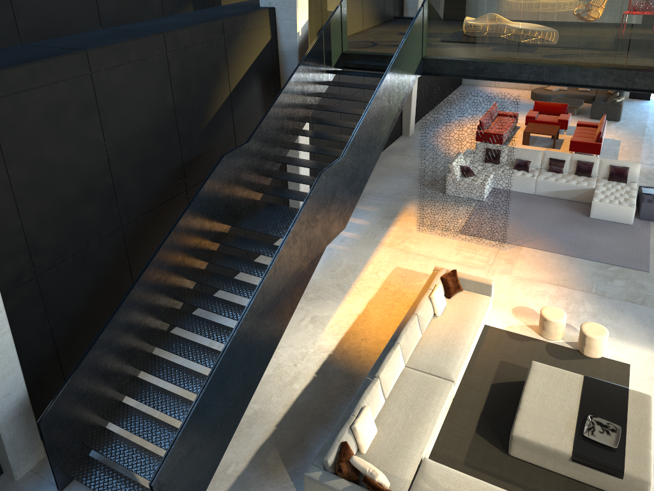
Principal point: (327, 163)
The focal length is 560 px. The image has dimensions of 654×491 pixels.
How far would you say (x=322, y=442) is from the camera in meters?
7.30

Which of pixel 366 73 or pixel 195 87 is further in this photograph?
pixel 366 73

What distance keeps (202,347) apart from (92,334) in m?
1.67

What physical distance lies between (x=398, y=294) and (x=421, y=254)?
4.81 ft

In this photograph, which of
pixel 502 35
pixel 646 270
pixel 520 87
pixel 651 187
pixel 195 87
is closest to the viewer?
pixel 195 87

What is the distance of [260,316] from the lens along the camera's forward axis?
6.93 m

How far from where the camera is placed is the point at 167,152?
8.77 m

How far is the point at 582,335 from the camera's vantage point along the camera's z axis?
8510 millimetres

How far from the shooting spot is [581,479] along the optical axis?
6.57 meters

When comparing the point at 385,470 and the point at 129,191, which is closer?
the point at 385,470

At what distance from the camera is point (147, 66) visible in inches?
321

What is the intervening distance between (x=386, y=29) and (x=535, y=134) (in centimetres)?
662

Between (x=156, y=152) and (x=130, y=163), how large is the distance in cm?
53

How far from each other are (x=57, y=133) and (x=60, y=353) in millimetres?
2980

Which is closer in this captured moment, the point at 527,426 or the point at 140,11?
the point at 527,426

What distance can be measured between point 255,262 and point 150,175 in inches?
81.6

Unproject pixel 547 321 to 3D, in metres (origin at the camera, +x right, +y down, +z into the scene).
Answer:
(3.47, 2.49, 8.83)

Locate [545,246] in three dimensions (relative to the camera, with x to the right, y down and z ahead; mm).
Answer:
(4494, 1702, 11514)

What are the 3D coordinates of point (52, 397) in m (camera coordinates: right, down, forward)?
(-3.69, 3.14, 7.53)

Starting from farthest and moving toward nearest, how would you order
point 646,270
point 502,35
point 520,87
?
point 520,87 > point 502,35 > point 646,270

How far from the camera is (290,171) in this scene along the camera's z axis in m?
12.0

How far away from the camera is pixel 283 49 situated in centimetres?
1105

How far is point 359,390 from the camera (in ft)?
23.9
